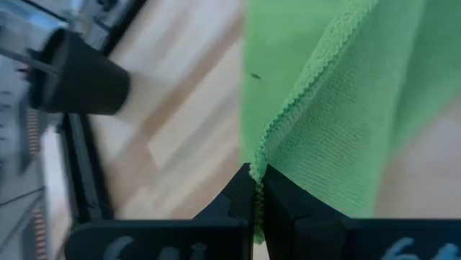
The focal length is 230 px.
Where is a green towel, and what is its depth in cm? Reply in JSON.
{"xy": [394, 80], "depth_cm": 16.8}
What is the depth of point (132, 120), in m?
0.355
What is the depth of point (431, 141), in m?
0.157
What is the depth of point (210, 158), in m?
0.258
